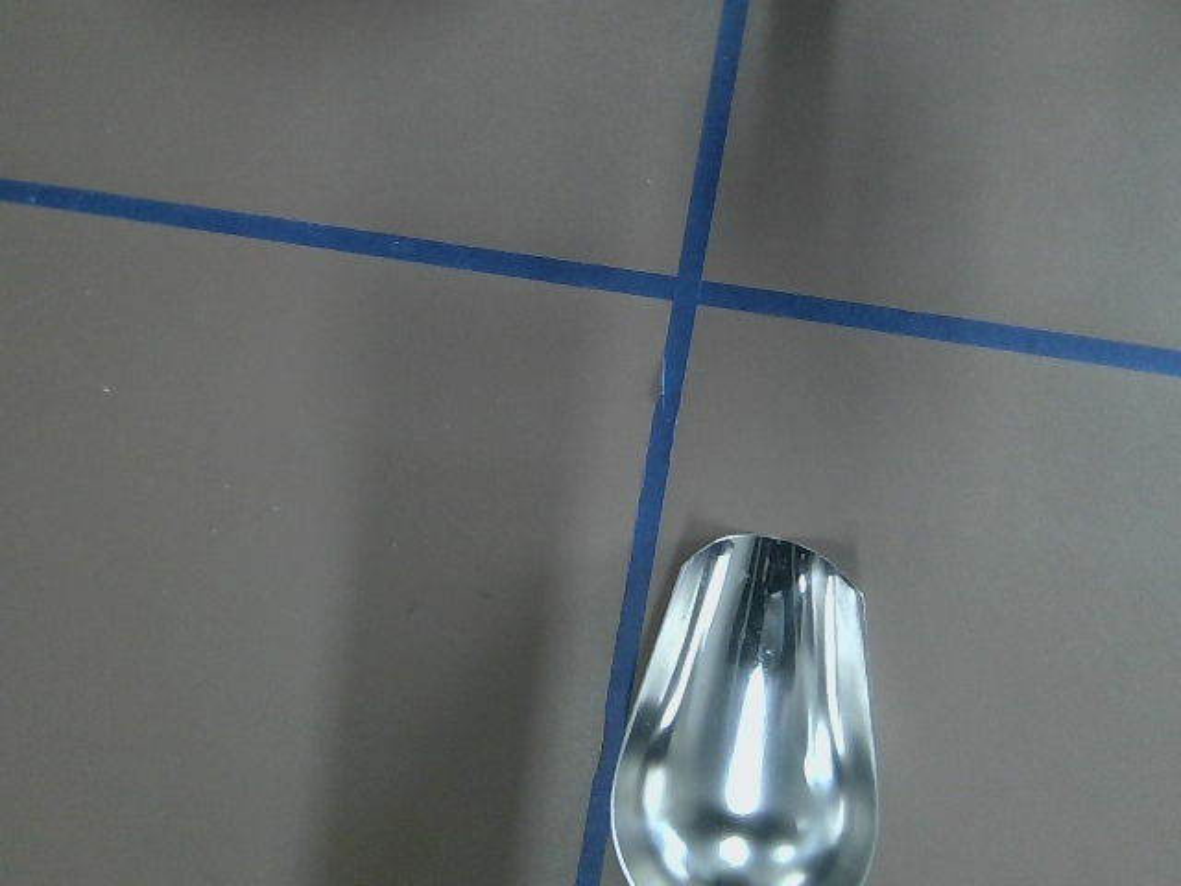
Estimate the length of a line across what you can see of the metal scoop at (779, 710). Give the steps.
Real size ≈ 9.1 cm
Edges: (633, 710), (868, 710)
Size in the image = 868 - 633 = 235 px
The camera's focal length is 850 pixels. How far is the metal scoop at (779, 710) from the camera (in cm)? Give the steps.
Distance from the camera = focal length · real size / size in the image = 850 · 9.1 / 235 = 32.9 cm
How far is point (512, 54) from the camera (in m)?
0.352
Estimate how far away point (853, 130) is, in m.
0.341
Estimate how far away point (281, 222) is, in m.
0.362
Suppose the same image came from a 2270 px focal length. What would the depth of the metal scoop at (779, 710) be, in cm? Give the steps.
Distance from the camera = focal length · real size / size in the image = 2270 · 9.1 / 235 = 87.9 cm
